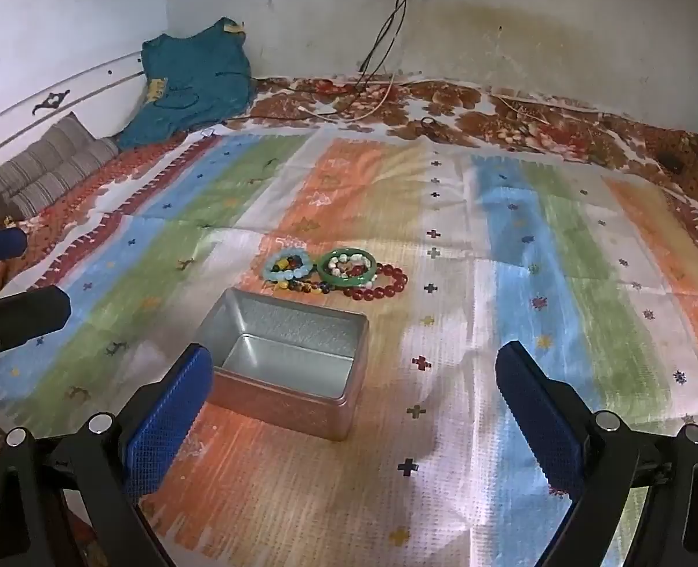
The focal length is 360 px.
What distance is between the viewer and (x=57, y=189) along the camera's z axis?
0.610 meters

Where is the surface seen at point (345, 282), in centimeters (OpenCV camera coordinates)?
(-0.4, -0.1, 41.2)

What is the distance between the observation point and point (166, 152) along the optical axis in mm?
760

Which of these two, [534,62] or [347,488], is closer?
[347,488]

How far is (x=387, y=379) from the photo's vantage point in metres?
0.327

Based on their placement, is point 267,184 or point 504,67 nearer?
point 267,184

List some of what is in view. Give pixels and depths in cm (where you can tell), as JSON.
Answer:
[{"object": "striped folded cloth", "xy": [42, 168]}, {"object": "light blue bead bracelet", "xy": [287, 267]}, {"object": "teal garment", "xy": [193, 82], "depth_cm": 90.3}, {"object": "green bangle", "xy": [348, 267]}, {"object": "red bead bracelet", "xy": [385, 284]}]

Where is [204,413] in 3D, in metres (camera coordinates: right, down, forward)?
(-0.133, 0.122, 0.297)

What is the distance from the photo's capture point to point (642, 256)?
1.488 feet

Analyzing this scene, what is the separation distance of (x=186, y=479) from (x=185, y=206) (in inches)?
18.19

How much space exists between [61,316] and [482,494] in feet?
0.976

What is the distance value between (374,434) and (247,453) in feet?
0.357

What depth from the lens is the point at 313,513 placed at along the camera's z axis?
228 mm

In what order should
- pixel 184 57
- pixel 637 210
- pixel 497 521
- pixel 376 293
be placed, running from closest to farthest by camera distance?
pixel 497 521, pixel 376 293, pixel 637 210, pixel 184 57

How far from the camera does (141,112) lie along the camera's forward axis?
2.751ft

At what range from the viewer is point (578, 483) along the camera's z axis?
0.057 metres

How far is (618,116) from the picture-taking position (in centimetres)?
80.4

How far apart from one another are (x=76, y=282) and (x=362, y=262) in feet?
1.396
